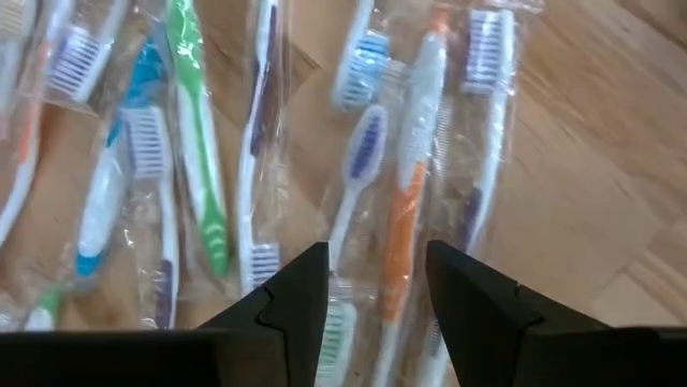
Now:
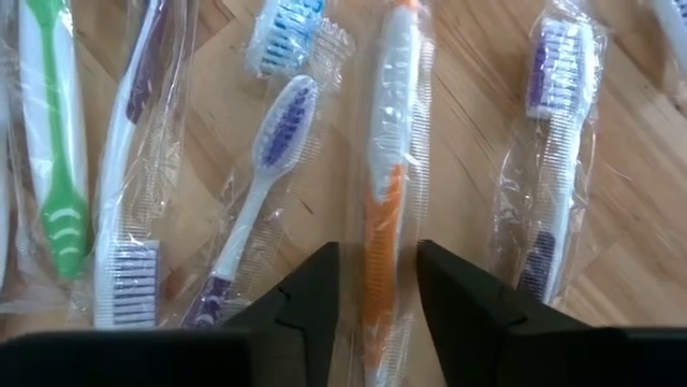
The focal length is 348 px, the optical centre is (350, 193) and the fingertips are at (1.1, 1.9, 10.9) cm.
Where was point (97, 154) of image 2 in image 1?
[231, 182]
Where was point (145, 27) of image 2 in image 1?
[258, 86]
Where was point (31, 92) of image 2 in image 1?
[188, 144]
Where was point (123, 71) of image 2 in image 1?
[246, 120]
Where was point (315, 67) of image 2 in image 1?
[382, 97]
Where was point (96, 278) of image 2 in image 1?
[241, 273]
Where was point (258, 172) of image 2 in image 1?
[347, 185]
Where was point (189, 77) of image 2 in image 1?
[289, 118]
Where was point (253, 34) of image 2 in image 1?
[336, 79]
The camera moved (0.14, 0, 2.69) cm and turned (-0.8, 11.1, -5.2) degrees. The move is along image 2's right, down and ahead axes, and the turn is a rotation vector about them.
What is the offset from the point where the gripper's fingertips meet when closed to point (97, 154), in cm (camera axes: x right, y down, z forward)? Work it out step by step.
Match in image 1: (231, 182)
Lens distortion: small
With the camera's turn undone = (231, 182) rotated by (0.8, -11.1, 5.2) degrees = (151, 161)
Shift in x = 151 - 97 = 54 px
Pixels from centre = 151 - 350 = -199 px
Depth = (focal length × move right - pixels from centre × move ahead) / shift = (348 × 0.14 - (-199) × 2.69) / 54 = (48.72 - (-535.31)) / 54 = 584.03 / 54 = 10.8 cm
Right of the camera = (x - centre x) × depth / focal length = (97 - 350) × 10.8 / 348 = -7.9 cm
Down from the camera = (y - centre y) × depth / focal length = (154 - 193) × 10.8 / 348 = -1.2 cm
Offset = (right, down, depth) - fingertips = (-7.9, -1.2, 10.8) - (1.1, 1.9, 10.9) = (-9.0, -3.1, -0.1) cm
Between the fingers? no
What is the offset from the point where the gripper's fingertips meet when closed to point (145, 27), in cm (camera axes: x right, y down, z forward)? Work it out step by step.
Match in image 1: (258, 86)
Lens distortion: small
With the camera's turn undone = (258, 86) rotated by (0.8, -11.1, 5.2) degrees = (192, 61)
Shift in x = 192 - 145 = 47 px
Pixels from centre = 192 - 350 = -158 px
Depth = (focal length × move right - pixels from centre × move ahead) / shift = (348 × 0.14 - (-158) × 2.69) / 47 = (48.72 - (-425.02)) / 47 = 473.74 / 47 = 10.1 cm
Right of the camera = (x - centre x) × depth / focal length = (145 - 350) × 10.1 / 348 = -5.9 cm
Down from the camera = (y - centre y) × depth / focal length = (27 - 193) × 10.1 / 348 = -4.8 cm
Offset = (right, down, depth) - fingertips = (-5.9, -4.8, 10.1) - (1.1, 1.9, 10.9) = (-7.0, -6.7, -0.8) cm
Between the fingers? no
